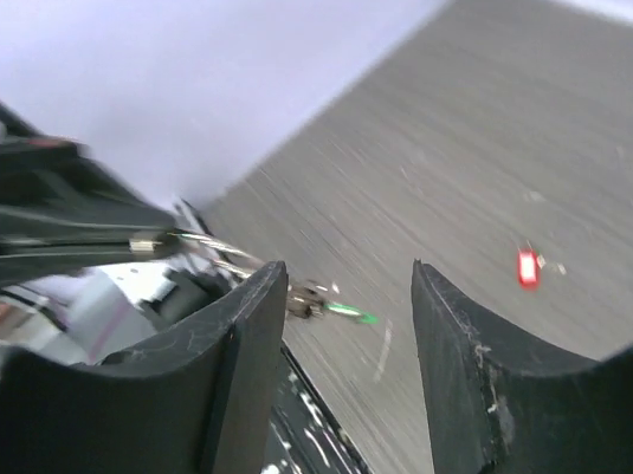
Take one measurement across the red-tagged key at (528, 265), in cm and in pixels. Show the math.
True size: about 4.9 cm
Opposite edges: (528, 250), (528, 290)
Apparent size = 290 - 250 = 40 px
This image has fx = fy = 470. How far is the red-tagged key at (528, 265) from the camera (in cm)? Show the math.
Depth = focal length * true size / apparent size = 470 * 4.9 / 40 = 57.6 cm
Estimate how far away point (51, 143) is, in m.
0.233
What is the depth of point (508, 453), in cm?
6.2
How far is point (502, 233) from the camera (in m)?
0.597
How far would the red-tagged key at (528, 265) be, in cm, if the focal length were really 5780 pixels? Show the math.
Depth = focal length * true size / apparent size = 5780 * 4.9 / 40 = 708.1 cm
